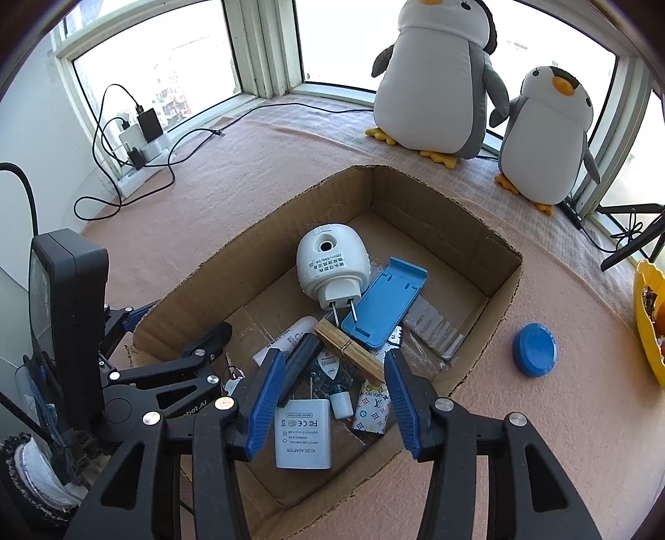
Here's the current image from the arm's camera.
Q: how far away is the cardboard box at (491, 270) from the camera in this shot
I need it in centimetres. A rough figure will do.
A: about 18 centimetres
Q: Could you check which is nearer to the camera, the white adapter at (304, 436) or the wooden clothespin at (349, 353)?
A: the white adapter
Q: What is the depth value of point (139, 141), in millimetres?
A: about 321 millimetres
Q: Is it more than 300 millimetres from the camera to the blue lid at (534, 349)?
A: no
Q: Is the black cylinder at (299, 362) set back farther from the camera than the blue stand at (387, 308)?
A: no
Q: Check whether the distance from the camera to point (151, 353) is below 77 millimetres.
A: no
